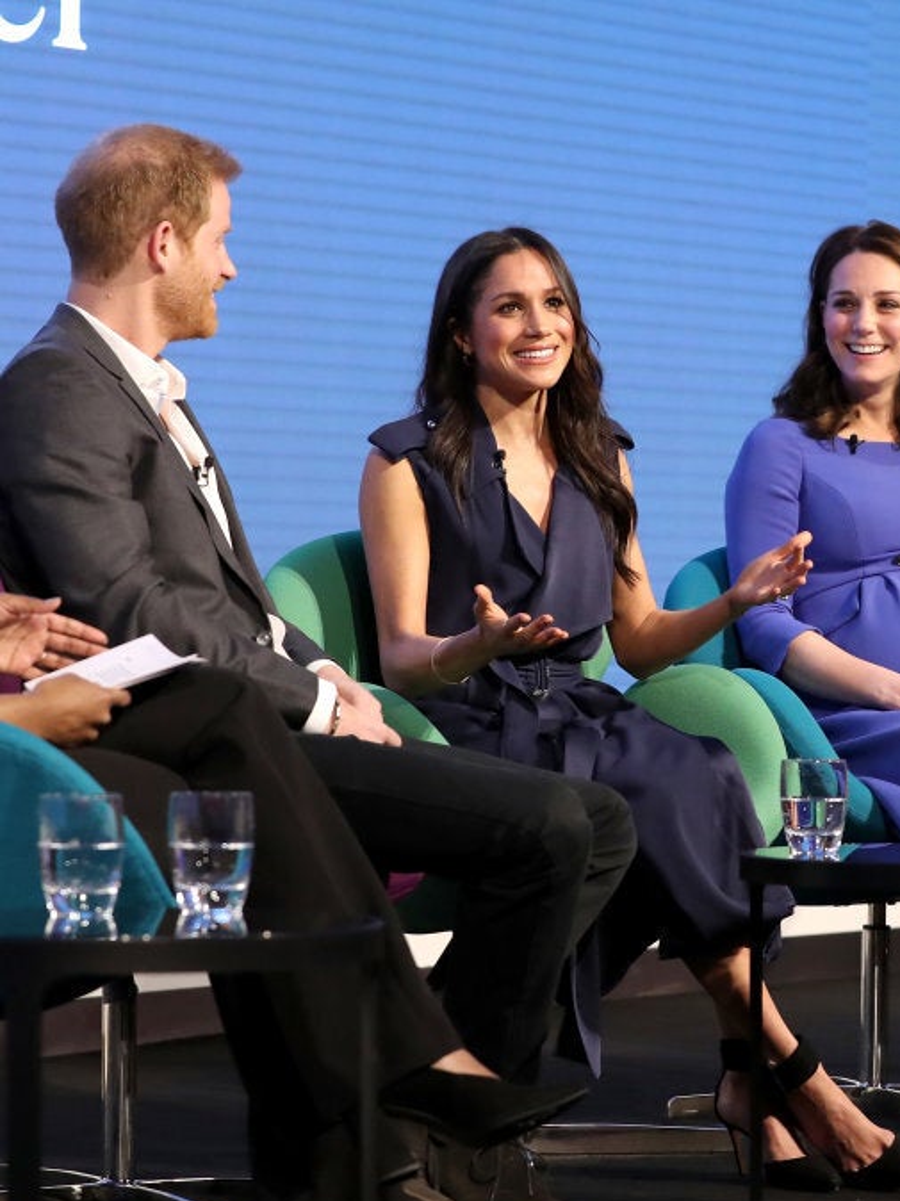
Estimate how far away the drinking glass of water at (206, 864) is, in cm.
403.1
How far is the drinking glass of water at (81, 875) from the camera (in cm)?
402.7
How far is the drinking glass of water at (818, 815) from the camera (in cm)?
559.0
